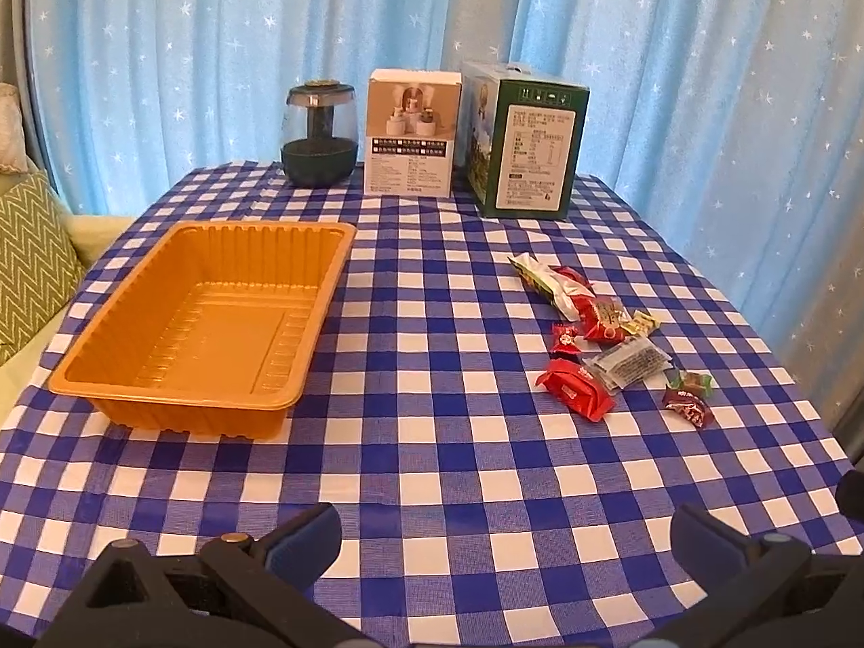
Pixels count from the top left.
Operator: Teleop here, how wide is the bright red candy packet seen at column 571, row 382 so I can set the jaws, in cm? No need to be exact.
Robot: It's about 3 cm across.
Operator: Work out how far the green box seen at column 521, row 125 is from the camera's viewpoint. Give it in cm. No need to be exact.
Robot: Around 60 cm.
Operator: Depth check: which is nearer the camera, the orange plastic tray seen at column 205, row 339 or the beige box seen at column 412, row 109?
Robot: The orange plastic tray is closer.
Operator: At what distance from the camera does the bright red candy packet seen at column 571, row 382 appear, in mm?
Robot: Roughly 410 mm.
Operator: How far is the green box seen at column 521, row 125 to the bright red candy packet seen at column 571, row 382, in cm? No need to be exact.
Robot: 39 cm or so.
